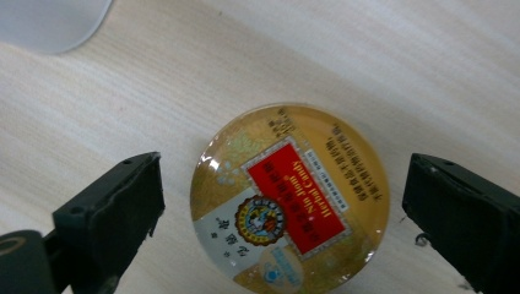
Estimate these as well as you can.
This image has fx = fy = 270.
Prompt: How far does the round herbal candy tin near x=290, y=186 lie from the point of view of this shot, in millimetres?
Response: 95 millimetres

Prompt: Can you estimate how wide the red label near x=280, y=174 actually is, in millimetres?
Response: 14 millimetres

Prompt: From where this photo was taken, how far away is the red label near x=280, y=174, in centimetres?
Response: 9.5 centimetres

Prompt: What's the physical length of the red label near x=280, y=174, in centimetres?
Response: 3.7 centimetres

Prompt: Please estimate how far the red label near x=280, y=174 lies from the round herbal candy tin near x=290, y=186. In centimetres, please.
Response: 0.6 centimetres

